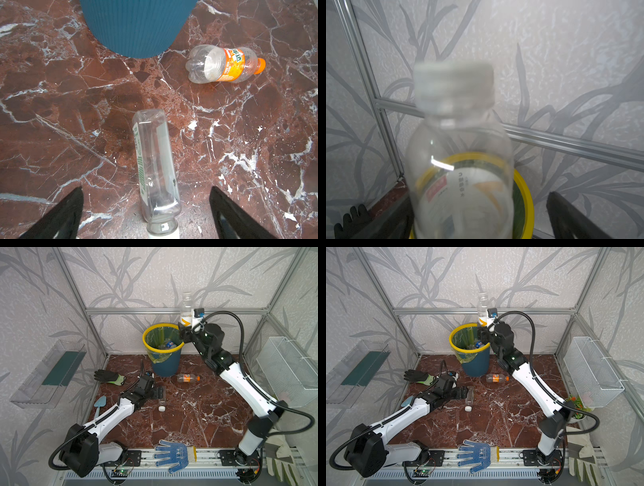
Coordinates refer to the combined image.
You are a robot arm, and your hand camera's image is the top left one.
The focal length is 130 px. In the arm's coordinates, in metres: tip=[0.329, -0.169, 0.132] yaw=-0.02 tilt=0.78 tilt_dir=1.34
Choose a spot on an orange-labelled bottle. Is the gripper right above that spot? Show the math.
Orange-labelled bottle: pixel (224, 64)
Going straight down, the gripper lands at: (128, 178)
Offset right in the picture: about 0.150 m
Offset up in the picture: about 0.169 m
Picture right, in the arm's axes = (cos(yaw), sin(yaw)) = (cos(-0.02), sin(-0.02)) = (1.000, -0.020)
Picture up, in the arm's axes = (-sin(yaw), cos(yaw)) = (0.020, 1.000)
Move = offset right * picture right + offset up * picture up = 0.150 * (1.000, -0.020) + 0.169 * (0.020, 1.000) = (0.153, 0.166) m
Goal = tip + move = (0.329, -0.169) + (0.153, 0.166) = (0.482, -0.003) m
Length of the move = sqrt(0.153^2 + 0.166^2) = 0.226 m
Lined up (within 0.02 m)? 0.226 >= 0.02, so no
